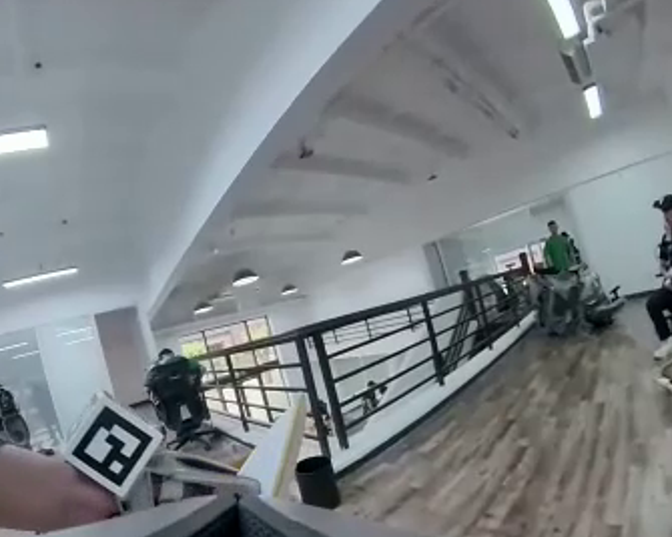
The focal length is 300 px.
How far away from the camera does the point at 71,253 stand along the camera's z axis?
4.278 meters

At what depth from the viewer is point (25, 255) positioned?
11.939ft

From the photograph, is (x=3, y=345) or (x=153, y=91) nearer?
(x=153, y=91)

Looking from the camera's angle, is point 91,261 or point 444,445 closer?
point 444,445

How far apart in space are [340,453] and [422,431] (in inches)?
27.75

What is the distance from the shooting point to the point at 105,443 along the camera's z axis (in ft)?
0.537

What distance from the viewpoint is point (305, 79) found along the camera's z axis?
1503 millimetres

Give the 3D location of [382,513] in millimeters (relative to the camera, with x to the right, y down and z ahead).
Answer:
(308, 1175, 1228)

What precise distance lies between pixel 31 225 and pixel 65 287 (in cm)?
145.7

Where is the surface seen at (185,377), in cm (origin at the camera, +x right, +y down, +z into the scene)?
(-137.8, 99.3, 244.1)

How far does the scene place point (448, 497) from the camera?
1.266m

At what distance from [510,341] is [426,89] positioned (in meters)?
3.489

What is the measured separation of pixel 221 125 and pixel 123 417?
8.226ft

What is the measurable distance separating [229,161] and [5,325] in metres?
5.307

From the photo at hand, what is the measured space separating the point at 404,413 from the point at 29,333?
19.973 feet

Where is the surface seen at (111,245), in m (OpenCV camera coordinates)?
(-4.112, -0.647, 4.754)

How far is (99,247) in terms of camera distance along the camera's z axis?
461.1 centimetres

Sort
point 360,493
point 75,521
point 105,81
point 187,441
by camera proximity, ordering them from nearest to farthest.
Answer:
point 75,521
point 360,493
point 105,81
point 187,441

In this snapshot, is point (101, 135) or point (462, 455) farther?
point (101, 135)

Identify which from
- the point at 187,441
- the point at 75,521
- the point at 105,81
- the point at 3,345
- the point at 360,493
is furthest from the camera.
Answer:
the point at 3,345

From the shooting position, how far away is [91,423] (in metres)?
0.165

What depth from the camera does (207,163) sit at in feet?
8.156

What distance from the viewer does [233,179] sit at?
2.123 meters
